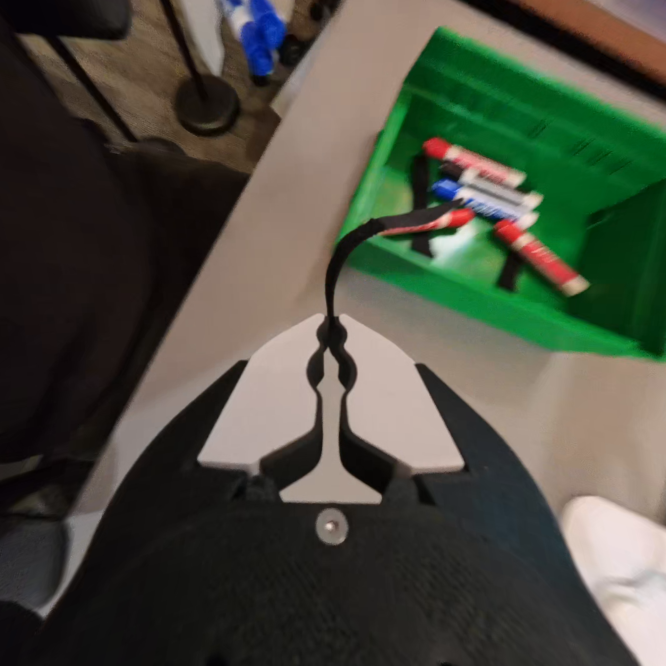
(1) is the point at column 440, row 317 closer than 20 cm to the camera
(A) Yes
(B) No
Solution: (B) No
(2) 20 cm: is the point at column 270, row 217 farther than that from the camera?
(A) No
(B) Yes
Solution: (B) Yes
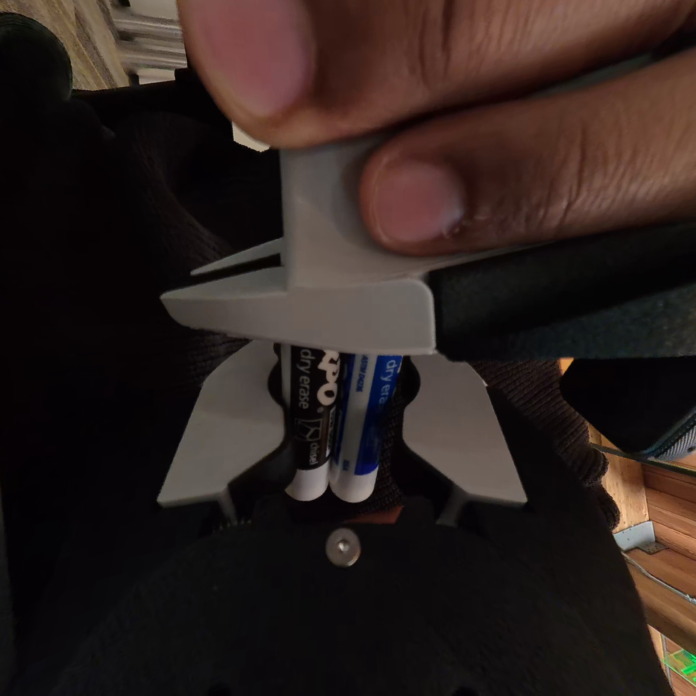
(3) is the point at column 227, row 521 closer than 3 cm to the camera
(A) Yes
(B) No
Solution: (B) No
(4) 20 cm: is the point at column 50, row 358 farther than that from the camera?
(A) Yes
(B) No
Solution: (B) No
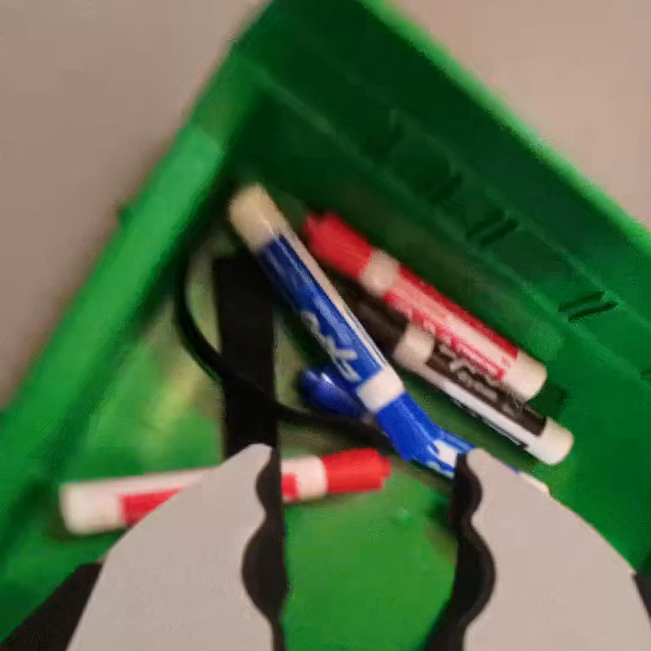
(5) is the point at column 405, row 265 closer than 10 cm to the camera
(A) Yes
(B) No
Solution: (B) No
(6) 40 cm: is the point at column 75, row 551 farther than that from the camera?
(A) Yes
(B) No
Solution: (B) No
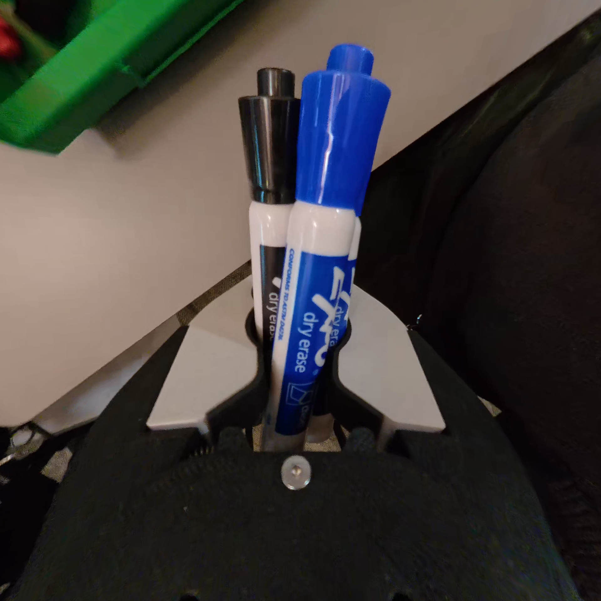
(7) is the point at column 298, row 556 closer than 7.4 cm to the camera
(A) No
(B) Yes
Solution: (B) Yes
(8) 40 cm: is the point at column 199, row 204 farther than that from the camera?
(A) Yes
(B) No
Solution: (B) No
